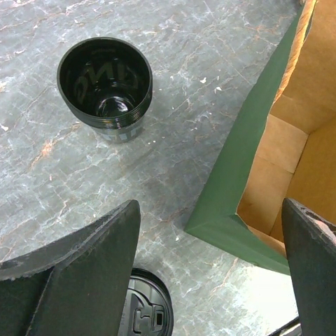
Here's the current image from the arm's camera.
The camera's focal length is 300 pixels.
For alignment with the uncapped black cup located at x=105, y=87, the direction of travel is left.
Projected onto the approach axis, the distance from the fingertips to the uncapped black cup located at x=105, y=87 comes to 23 centimeters.
